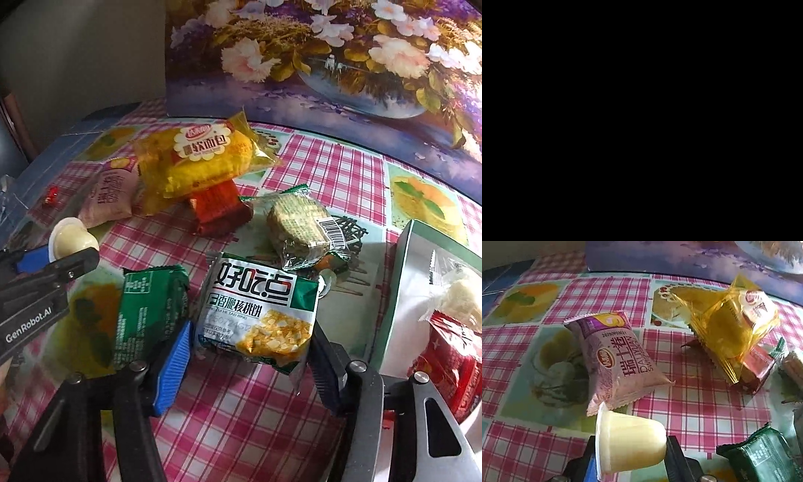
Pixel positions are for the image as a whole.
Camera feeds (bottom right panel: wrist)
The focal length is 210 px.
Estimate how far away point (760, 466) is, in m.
0.11
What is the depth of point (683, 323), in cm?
22.3
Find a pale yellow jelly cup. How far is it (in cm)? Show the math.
Pixel: (628, 443)
Endpoints: (594, 442), (666, 442)
Size in pixels = 666 - 594 = 72 px
Actual size ≈ 3.8 cm
Depth = focal length × actual size / size in pixels = 210 × 3.8 / 72 = 11.1 cm
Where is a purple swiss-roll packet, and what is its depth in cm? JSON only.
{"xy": [622, 365], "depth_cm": 14.8}
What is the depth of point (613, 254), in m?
0.28
